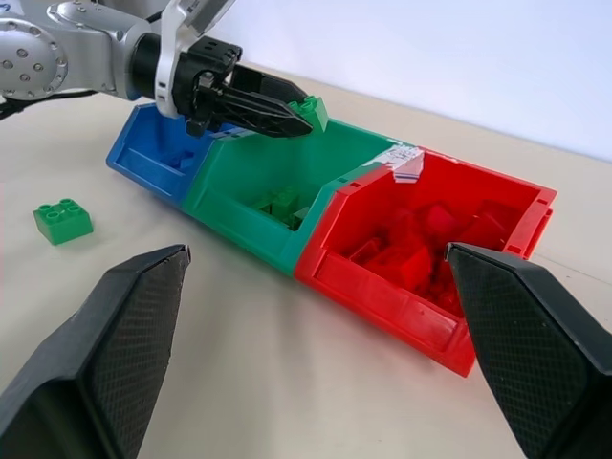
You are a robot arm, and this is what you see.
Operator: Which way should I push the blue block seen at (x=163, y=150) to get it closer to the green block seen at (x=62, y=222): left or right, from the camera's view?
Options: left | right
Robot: left
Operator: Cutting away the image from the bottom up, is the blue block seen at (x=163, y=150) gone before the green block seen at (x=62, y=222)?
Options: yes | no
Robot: no
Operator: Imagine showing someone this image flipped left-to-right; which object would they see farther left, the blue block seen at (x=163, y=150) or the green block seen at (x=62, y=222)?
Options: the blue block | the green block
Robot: the blue block
